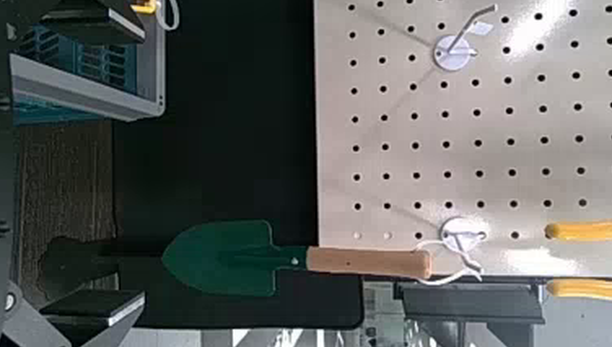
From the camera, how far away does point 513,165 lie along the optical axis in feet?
1.05

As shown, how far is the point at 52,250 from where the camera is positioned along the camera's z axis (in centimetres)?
36.0

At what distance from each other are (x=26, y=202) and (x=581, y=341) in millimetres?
1696

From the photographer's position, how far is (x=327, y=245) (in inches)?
13.99

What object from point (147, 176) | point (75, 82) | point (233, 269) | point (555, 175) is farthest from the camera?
point (147, 176)

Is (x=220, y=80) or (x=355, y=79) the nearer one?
(x=355, y=79)

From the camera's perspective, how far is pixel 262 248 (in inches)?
11.00

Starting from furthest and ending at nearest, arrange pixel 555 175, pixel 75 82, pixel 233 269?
pixel 555 175
pixel 233 269
pixel 75 82

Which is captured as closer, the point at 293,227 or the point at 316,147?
the point at 316,147

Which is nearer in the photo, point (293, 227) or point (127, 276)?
point (293, 227)

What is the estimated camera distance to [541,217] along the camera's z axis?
0.32 m

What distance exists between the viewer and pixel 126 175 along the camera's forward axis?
430mm

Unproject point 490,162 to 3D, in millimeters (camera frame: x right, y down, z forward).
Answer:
(174, -11, 326)

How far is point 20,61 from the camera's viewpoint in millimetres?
173

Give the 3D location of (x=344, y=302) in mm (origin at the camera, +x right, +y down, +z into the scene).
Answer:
(43, 145, 397)

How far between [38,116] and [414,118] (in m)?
0.33

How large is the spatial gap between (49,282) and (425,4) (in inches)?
18.38

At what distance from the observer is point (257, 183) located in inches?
15.68

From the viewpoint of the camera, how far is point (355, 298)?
395 mm

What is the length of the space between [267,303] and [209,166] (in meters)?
0.17

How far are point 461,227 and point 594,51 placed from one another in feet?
0.66

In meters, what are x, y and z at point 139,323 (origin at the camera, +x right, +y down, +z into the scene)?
(-0.204, 0.184, 0.436)

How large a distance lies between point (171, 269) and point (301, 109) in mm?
207
